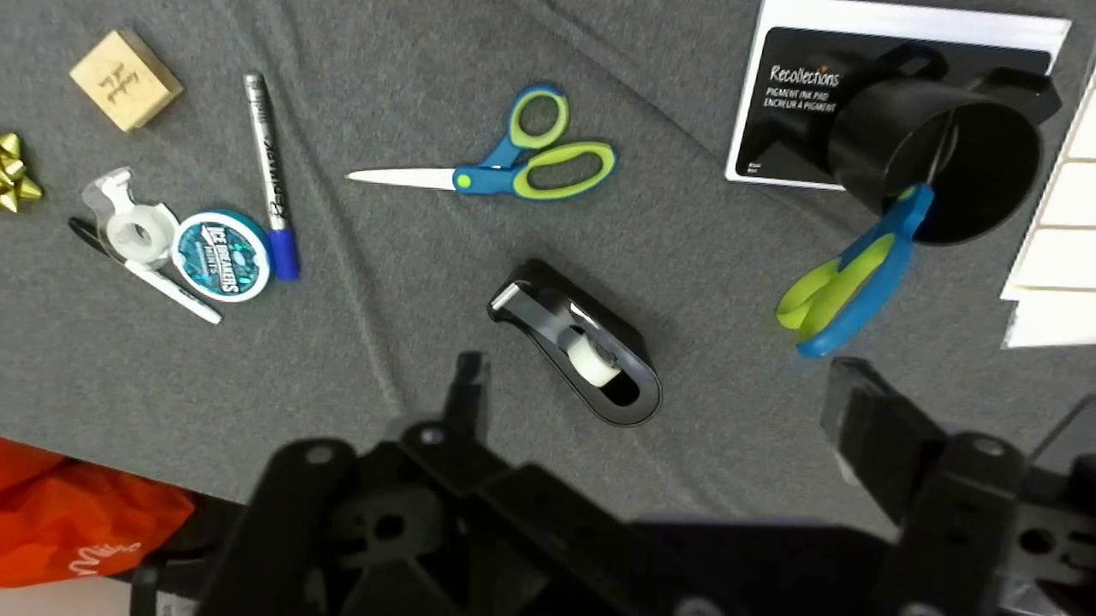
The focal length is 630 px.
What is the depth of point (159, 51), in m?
0.45
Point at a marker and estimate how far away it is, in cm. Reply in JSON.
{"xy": [272, 180], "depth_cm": 48.0}
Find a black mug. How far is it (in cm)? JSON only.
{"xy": [942, 162], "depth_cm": 38.4}
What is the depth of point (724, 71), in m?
0.44
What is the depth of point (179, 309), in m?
0.55
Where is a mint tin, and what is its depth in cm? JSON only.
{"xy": [221, 257], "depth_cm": 50.7}
